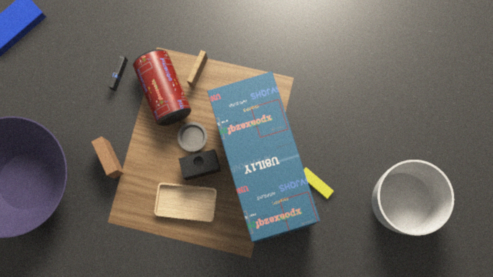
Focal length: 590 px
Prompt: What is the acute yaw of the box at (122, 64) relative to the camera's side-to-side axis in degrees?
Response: around 71 deg

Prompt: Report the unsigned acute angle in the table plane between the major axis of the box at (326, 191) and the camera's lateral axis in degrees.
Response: around 41 deg

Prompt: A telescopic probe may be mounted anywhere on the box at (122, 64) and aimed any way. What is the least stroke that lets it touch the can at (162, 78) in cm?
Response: around 2.5 cm

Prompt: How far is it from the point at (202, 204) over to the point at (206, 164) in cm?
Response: around 7.7 cm

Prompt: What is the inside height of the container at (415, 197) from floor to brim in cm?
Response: around 9.7 cm

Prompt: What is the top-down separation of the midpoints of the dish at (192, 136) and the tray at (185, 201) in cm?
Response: around 11.6 cm

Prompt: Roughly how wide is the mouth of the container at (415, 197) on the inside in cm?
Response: around 11.2 cm

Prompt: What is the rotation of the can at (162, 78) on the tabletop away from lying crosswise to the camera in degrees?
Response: around 67 deg

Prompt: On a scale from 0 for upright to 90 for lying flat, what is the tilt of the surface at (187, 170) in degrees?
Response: around 90 deg

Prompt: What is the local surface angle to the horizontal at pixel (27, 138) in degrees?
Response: around 55 deg

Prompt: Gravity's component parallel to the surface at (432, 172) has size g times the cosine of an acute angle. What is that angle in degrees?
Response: around 2 deg

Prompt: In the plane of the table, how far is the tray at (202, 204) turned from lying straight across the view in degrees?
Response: around 7 deg

